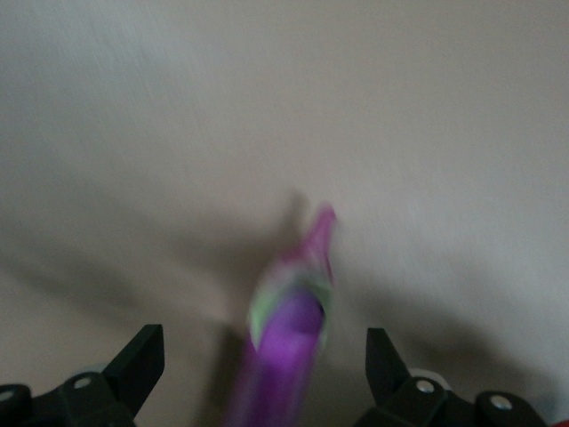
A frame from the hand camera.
The surface at [9, 213] sits 16.3 cm from the camera.
The segment joining the surface at [156, 395] and the surface at [245, 68] has a length of 17.5 cm.
Taking depth into account, the surface at [432, 242] and the surface at [36, 176] are 20.2 cm apart.
The surface at [432, 242] is at a depth of 18.7 cm.
The depth gap between the surface at [245, 68] and the farther surface at [532, 360] is 3.9 cm.
The surface at [9, 213] lies at a distance from the surface at [532, 360] of about 29.5 cm.
The depth of the surface at [36, 176] is 16.2 cm.
